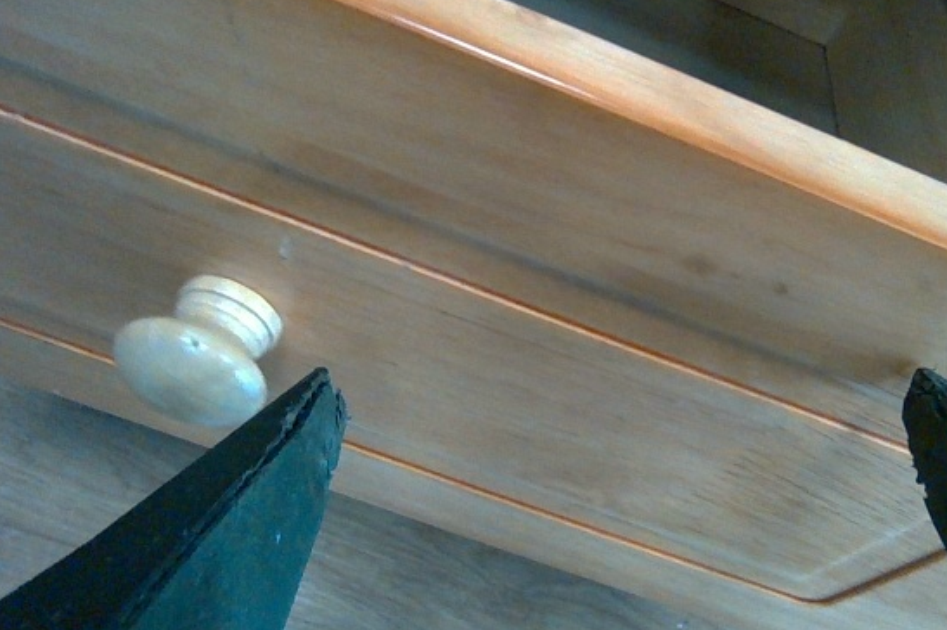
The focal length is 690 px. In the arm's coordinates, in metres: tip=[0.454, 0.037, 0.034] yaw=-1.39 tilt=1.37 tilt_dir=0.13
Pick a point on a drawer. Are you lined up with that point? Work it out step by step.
Drawer: at (603, 295)
Where the gripper would land, going straight down: (605, 386)
Gap right in the image: about -0.004 m
Gap up in the image: about 0.008 m
Image right, in the arm's axes = (cos(yaw), sin(yaw)) = (cos(-1.39), sin(-1.39)) = (0.180, -0.984)
Image up, in the arm's axes = (-sin(yaw), cos(yaw)) = (0.984, 0.180)
Move = gap right * image right + gap up * image up = -0.004 * (0.180, -0.984) + 0.008 * (0.984, 0.180) = (0.007, 0.005) m
Target = tip + move = (0.454, 0.037) + (0.007, 0.005) = (0.461, 0.042) m
Length of the move = sqrt(0.007^2 + 0.005^2) = 0.009 m
Lined up (within 0.02 m)? 0.009 < 0.02, so yes
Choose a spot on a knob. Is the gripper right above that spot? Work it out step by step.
Knob: at (198, 350)
Where the gripper would land, going straight down: (605, 386)
Gap right in the image: about -0.060 m
Gap up in the image: about 0.009 m
Image right, in the arm's axes = (cos(yaw), sin(yaw)) = (cos(-1.39), sin(-1.39)) = (0.180, -0.984)
Image up, in the arm's axes = (-sin(yaw), cos(yaw)) = (0.984, 0.180)
Move = gap right * image right + gap up * image up = -0.060 * (0.180, -0.984) + 0.009 * (0.984, 0.180) = (-0.002, 0.061) m
Target = tip + move = (0.454, 0.037) + (-0.002, 0.061) = (0.452, 0.098) m
Length of the move = sqrt((-0.002)^2 + 0.061^2) = 0.061 m
Lined up (within 0.02 m)? 0.061 >= 0.02, so no
